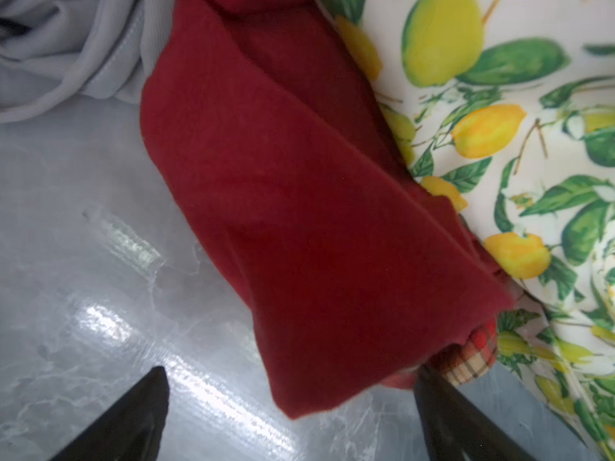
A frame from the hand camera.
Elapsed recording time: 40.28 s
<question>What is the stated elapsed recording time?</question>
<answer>40.28 s</answer>
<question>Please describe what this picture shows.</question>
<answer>The picture shows a dark red cloth lying on a shiny grey surface between a grey fabric and a white fabric with a lemon and leaf print, with two dark gripper fingers at the lower edge.</answer>
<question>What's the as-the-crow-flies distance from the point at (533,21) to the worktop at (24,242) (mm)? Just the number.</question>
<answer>192</answer>
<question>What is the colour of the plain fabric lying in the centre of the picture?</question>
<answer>The plain fabric in the centre is dark red.</answer>
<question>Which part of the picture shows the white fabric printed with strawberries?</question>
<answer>The white fabric on the right is printed with yellow lemons and green leaves, not strawberries.</answer>
